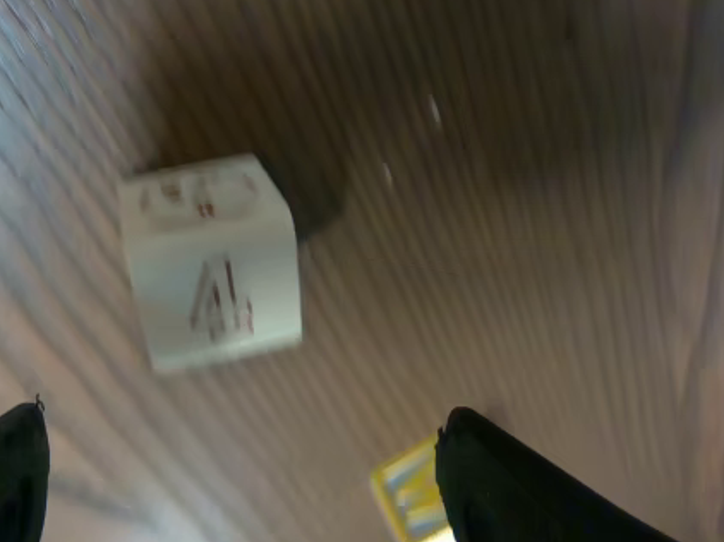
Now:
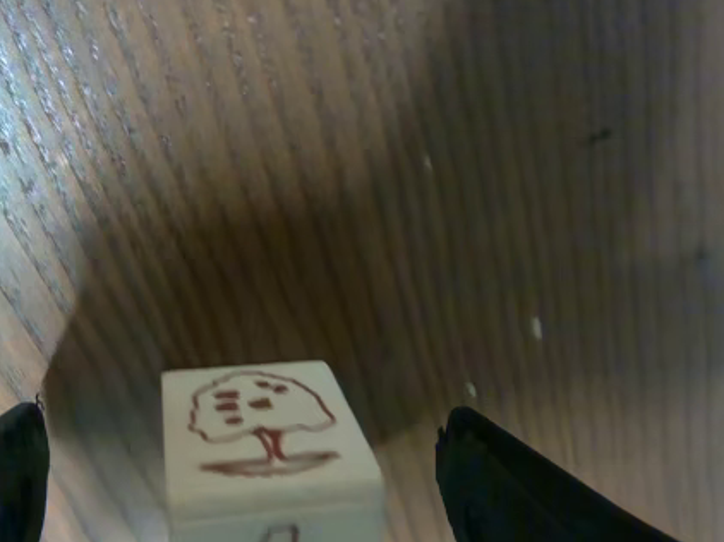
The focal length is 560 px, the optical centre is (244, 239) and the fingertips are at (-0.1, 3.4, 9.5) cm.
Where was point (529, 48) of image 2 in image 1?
out of view
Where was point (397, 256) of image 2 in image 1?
[299, 56]
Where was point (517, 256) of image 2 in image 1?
[405, 46]
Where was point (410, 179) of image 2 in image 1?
out of view
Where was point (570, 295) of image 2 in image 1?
[459, 79]
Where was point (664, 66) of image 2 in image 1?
out of view
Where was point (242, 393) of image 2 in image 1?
[182, 180]
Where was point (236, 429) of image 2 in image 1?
[178, 205]
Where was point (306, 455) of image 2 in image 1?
[233, 212]
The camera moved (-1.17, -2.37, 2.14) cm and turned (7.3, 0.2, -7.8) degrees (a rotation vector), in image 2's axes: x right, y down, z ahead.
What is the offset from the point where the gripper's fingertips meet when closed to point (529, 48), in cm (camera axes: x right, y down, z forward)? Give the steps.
Match in image 1: out of view, so can't triangulate
Depth by eye ≈ 8.7 cm
Right of the camera = (x − centre x) × depth ÷ focal length = (529 − 244) × 8.7 ÷ 560 = 4.4 cm
Down from the camera = (y − centre y) × depth ÷ focal length = (48 − 239) × 8.7 ÷ 560 = -3.0 cm
Offset = (right, down, depth) − fingertips = (4.4, -3.0, 8.7) − (-0.1, 3.4, 9.5) = (4.5, -6.4, -0.8) cm
If I closed now, would that point be between the fingertips? no
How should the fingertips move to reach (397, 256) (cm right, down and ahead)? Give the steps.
Match in image 1: (299, 56)
Lens distortion: small
With the camera's turn undone = (299, 56) rotated by (-7.3, -0.2, 7.8) degrees = (314, 141)
Disparity in y = 141 − 256 = -115 px
Pixels from centre = 141 − 239 = -98 px
Depth = (focal length × move down − pixels from centre × move ahead) ÷ disparity = (560 × (-2.37) − (-98) × 2.14) ÷ (-115) = (-1327.2 − (-209.72)) ÷ (-115) = -1117.48 ÷ (-115) = 9.7 cm
Right of the camera = (x − centre x) × depth ÷ focal length = (397 − 244) × 9.7 ÷ 560 = 2.7 cm
Down from the camera = (y − centre y) × depth ÷ focal length = (256 − 239) × 9.7 ÷ 560 = 0.3 cm
Offset = (right, down, depth) − fingertips = (2.7, 0.3, 9.7) − (-0.1, 3.4, 9.5) = (2.8, -3.1, 0.2) cm
If I closed now, would that point be between the fingertips? no
